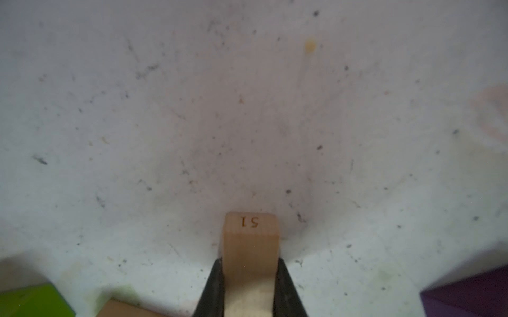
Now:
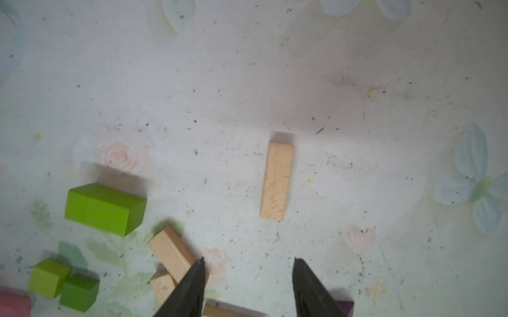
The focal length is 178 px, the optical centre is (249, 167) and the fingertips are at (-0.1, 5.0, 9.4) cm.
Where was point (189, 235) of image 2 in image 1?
[151, 297]
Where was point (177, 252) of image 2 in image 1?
out of view
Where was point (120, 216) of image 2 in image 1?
out of view
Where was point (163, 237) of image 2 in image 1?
out of view
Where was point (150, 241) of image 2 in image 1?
out of view
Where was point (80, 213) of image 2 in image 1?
out of view
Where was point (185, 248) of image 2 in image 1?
[160, 315]
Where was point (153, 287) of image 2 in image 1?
out of view
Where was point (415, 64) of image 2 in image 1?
out of view
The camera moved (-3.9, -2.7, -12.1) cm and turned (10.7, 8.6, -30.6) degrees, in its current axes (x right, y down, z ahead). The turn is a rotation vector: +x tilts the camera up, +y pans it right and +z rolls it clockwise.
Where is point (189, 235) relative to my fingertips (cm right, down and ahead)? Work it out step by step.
In image 1: (151, 297)
Lens distortion: small
Corrected for the turn = (151, 297) rotated by (-10.7, -8.6, 30.6) degrees = (12, 276)
Shift in x = 12 - 189 = -177 px
Pixels from centre = 12 - 249 = -237 px
Depth = (focal length * move right - pixels from centre * move ahead) / shift = (178 * (-3.9) - (-237) * (-12.1)) / (-177) = (-694.2 - 2867.7) / (-177) = -3561.9 / (-177) = 20.1 cm
Right of the camera: about -6.7 cm
Down from the camera: about 7.2 cm
Offset = (right, down, depth) - fingertips = (-6.7, 7.2, 20.1) - (-0.1, 5.0, 9.4) = (-6.6, 2.2, 10.7) cm
If I closed now, would that point be between the fingertips? no
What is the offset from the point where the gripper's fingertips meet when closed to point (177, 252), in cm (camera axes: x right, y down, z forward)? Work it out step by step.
In image 1: out of view, so can't triangulate
Depth: about 19.2 cm
Right of the camera: about -7.7 cm
Down from the camera: about 8.6 cm
Offset = (right, down, depth) - fingertips = (-7.7, 8.6, 19.2) - (-0.1, 5.0, 9.4) = (-7.6, 3.6, 9.8) cm
If I closed now, would that point be between the fingertips? no
